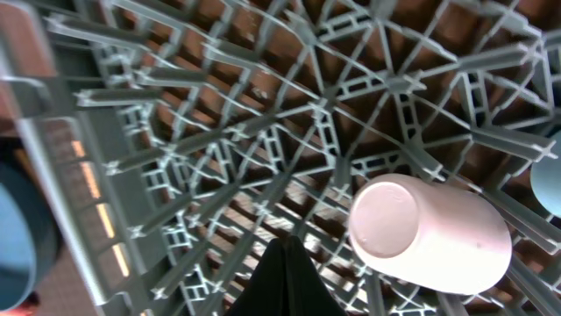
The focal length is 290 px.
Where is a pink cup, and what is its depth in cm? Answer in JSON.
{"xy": [429, 235], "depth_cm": 15.0}
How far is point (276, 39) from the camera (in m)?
0.25
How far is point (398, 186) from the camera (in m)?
0.16
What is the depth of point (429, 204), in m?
0.15
